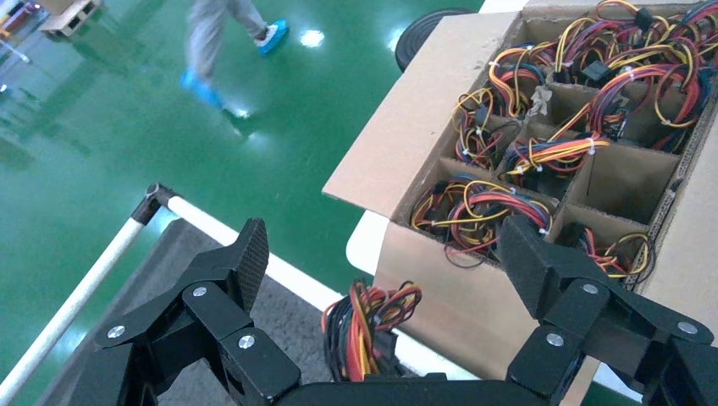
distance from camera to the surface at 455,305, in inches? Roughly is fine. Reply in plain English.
The surface at 455,305 is at a depth of 16 inches.

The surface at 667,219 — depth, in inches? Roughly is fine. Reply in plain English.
The camera sees the surface at 667,219 at a depth of 13 inches.

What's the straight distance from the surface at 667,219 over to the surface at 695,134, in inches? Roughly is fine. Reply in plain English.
A string stretched from the surface at 667,219 to the surface at 695,134 would measure 4 inches.

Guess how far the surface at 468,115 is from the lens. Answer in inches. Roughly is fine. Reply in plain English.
From the viewpoint of this photo, the surface at 468,115 is 20 inches away.

